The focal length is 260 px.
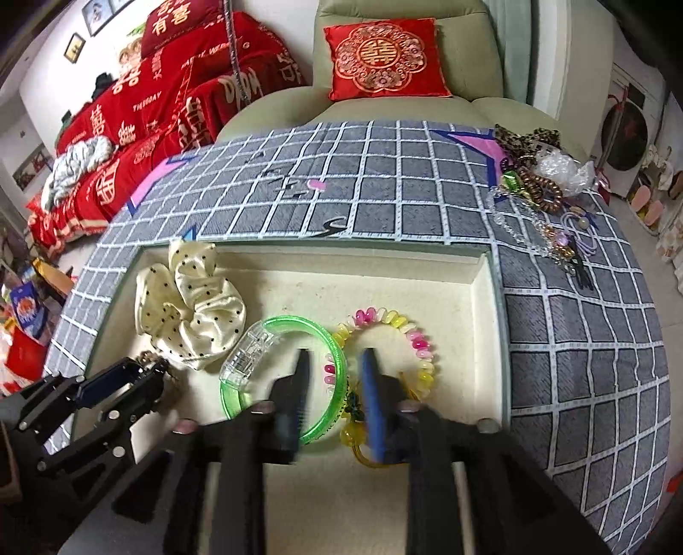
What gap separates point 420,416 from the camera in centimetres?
7.3

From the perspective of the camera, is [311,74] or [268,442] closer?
[268,442]

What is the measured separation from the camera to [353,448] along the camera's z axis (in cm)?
11.9

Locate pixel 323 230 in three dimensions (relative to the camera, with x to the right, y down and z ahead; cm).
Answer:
(-0.9, -5.1, 21.6)

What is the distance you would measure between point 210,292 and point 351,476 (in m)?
0.145

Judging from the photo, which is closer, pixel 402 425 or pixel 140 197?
pixel 402 425

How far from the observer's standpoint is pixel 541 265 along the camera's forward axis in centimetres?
16.5

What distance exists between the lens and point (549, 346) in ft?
0.434

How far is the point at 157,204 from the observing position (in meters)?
0.309

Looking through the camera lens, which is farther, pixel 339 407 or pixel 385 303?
pixel 385 303

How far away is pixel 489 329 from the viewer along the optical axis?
0.421 feet

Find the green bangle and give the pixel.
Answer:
(340,371)

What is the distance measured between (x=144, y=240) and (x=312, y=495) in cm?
33.1

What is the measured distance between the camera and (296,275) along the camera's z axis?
190 mm

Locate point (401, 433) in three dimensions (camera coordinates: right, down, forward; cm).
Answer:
(2.1, 4.5, 7.3)

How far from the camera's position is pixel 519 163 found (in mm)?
228

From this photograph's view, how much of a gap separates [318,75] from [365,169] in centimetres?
93.6

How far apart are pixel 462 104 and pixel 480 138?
0.525 metres
